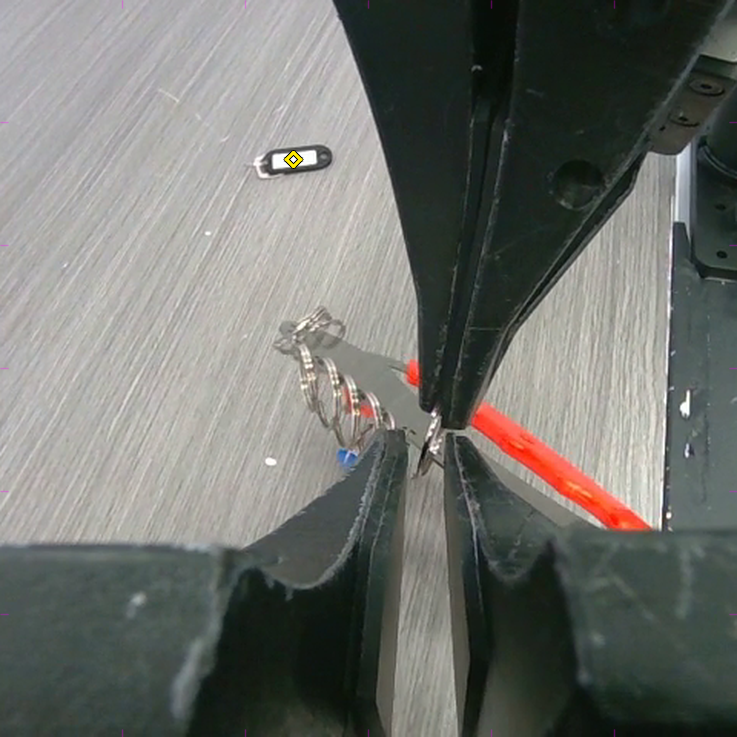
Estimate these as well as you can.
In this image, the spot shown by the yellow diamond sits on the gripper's left.
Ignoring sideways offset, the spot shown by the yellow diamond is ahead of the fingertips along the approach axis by 29.9 cm.
